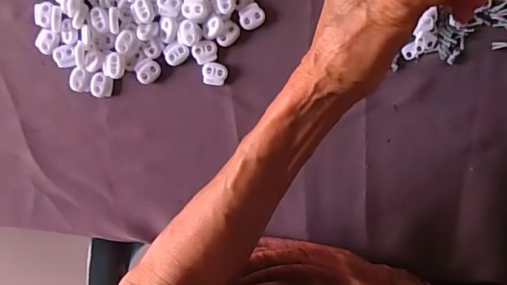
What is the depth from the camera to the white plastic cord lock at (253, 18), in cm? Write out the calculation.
Edge pixels: (239, 23), (263, 10)
Real span across the line of sight ≈ 2.4 cm
Span in the image = sqrt((263 - 239)^2 + (23 - 10)^2) = 27 px
Focal length ≈ 440 px
Depth = focal length * real span / span in the image = 440 * 2.4 / 27 = 39.1 cm
